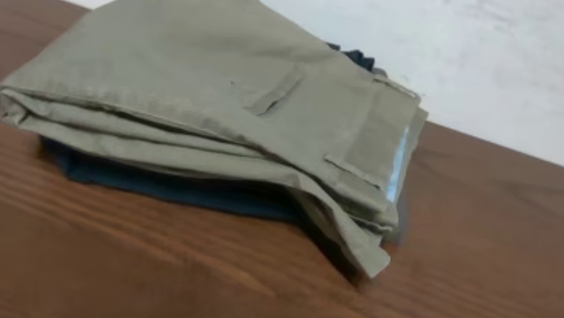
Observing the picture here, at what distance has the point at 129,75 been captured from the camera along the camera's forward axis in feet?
1.165

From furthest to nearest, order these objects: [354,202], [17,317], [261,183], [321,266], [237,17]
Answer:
[237,17]
[261,183]
[321,266]
[354,202]
[17,317]

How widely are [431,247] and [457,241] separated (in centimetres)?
3.1

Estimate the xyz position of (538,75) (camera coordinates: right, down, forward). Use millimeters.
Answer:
(287, -94, 543)

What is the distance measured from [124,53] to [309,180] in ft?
0.571

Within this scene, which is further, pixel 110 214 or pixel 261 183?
pixel 261 183

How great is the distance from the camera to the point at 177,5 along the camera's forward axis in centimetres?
46.7

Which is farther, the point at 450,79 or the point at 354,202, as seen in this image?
the point at 450,79

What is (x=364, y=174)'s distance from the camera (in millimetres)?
346

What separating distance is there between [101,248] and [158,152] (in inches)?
2.70

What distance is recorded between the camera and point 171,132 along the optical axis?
1.093 ft

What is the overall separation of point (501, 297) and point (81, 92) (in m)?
0.329

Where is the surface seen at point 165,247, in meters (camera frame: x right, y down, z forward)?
(-0.074, 0.057, 0.329)

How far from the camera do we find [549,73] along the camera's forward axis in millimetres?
539

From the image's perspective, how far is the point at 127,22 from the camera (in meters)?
0.426

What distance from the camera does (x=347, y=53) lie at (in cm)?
55.6

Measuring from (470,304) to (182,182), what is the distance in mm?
228

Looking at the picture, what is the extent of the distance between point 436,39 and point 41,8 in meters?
0.447

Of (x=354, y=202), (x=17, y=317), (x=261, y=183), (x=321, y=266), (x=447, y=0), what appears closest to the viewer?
(x=17, y=317)

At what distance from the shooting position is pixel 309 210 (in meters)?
0.338

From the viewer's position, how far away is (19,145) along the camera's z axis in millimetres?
381

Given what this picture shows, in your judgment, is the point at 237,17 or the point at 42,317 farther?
the point at 237,17

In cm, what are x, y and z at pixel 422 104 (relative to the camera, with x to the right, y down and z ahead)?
(16.8, -6.4, 59.0)
